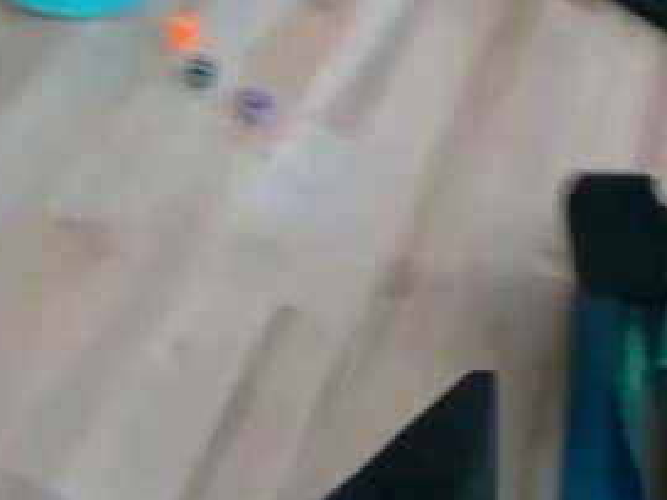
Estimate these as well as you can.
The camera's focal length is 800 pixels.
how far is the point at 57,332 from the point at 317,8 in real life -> Looks like 29.2 cm.
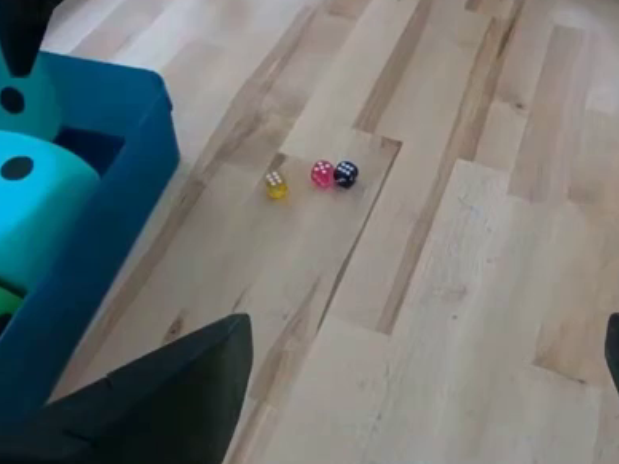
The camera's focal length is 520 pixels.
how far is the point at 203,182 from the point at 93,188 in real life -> Looks like 8.9 cm.
